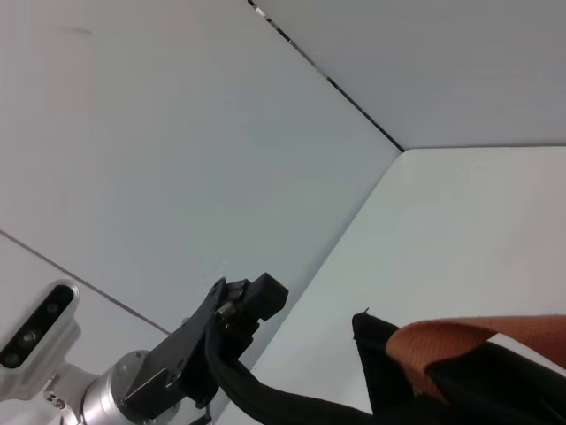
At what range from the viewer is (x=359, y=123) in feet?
2.707

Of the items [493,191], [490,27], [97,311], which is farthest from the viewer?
[97,311]

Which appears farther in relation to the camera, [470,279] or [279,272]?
[279,272]

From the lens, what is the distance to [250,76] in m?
0.757

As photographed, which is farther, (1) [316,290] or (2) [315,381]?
(1) [316,290]

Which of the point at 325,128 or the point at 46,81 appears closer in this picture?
the point at 46,81

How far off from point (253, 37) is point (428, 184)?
1.038 feet

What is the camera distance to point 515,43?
0.499m

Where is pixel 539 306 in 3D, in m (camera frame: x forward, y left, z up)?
(0.468, -0.217, -0.081)

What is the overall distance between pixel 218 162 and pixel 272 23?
0.691ft

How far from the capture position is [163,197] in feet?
2.413

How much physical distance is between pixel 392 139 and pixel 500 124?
0.228 metres

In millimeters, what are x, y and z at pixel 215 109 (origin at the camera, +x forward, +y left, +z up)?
(745, 103, 145)

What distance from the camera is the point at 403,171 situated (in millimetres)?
801

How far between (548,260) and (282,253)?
1.318ft

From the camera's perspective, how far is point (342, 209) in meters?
0.834

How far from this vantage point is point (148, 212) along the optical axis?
0.730 m

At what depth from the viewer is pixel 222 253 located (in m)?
0.776

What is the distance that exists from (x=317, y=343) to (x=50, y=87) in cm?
46.4

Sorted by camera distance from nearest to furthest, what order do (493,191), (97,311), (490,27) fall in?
(490,27), (493,191), (97,311)

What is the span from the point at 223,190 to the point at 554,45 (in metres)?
0.452

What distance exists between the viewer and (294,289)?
32.44 inches

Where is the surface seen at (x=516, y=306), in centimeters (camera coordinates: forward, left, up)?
(48.8, -20.4, -8.4)
